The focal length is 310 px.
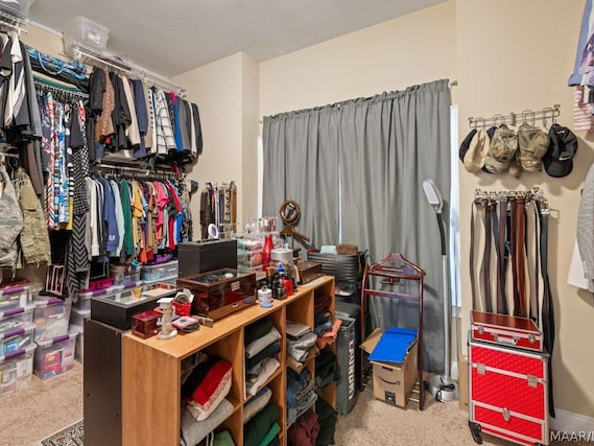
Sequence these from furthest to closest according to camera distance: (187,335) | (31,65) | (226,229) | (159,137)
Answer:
(159,137) → (31,65) → (226,229) → (187,335)

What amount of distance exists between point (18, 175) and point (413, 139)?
10.0 ft

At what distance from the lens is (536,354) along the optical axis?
5.68ft

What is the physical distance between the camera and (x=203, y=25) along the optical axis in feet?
8.95

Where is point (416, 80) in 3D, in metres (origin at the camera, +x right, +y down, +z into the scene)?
(0.99, -1.19, 2.63)

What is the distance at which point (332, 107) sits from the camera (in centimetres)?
295

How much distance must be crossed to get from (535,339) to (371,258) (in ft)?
4.08

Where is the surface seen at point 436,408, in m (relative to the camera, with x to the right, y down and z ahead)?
(0.94, 1.25, 2.11)

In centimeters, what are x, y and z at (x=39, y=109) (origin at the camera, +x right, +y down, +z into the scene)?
(-195, -86, 226)

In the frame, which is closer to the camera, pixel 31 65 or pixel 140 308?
pixel 140 308

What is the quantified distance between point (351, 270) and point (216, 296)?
1495 mm

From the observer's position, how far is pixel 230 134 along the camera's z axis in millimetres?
3308

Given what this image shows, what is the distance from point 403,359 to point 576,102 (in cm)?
183

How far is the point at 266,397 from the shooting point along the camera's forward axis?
1.40 meters

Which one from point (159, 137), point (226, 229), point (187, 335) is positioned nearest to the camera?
point (187, 335)

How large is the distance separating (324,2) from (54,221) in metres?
2.73

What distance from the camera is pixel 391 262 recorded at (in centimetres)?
259

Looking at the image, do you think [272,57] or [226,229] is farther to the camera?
[272,57]

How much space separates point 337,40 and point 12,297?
349cm

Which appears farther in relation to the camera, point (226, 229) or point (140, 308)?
point (226, 229)

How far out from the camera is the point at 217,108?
11.2ft

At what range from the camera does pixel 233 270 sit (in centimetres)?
152

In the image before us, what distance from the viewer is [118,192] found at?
274 cm
